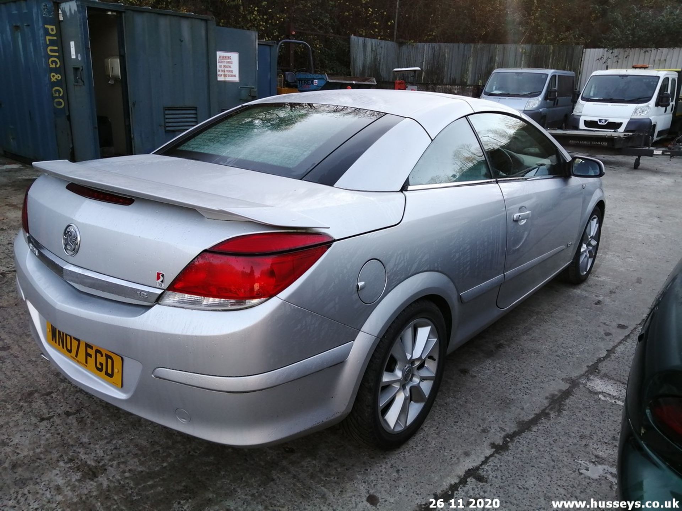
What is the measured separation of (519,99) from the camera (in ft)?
42.7

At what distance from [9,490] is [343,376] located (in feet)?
4.43

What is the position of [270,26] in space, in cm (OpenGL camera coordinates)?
(-230, 744, -1797)

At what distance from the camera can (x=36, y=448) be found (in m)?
2.35

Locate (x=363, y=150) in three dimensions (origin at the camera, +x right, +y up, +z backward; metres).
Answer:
(0.10, 0.45, -2.38)

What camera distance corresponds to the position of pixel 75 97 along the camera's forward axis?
7191 millimetres

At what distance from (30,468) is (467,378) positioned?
7.04ft

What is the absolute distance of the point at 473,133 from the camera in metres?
2.97

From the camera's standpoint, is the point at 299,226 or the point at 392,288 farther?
the point at 392,288

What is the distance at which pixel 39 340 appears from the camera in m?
2.34

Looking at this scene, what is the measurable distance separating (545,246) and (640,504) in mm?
2299

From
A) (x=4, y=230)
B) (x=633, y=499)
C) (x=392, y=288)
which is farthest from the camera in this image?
(x=4, y=230)

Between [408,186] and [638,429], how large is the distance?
1.29m

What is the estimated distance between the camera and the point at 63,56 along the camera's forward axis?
714cm

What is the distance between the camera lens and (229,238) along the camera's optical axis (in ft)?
5.81

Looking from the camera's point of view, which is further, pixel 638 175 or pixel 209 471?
pixel 638 175

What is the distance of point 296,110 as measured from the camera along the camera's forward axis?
2936 mm

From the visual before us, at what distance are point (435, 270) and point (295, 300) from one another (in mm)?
841

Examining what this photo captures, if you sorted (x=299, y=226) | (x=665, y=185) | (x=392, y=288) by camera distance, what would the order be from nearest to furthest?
1. (x=299, y=226)
2. (x=392, y=288)
3. (x=665, y=185)

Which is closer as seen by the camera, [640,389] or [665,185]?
[640,389]

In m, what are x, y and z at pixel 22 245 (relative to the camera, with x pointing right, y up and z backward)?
(-1.42, 0.05, -2.47)

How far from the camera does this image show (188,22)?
7762 millimetres

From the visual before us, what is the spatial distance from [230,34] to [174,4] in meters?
7.85
